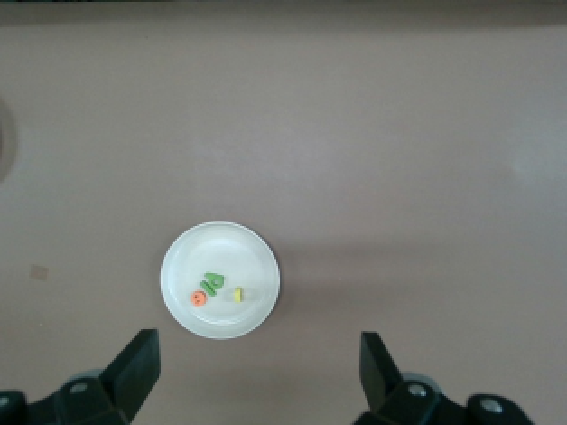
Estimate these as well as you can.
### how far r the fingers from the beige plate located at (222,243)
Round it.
0.43m

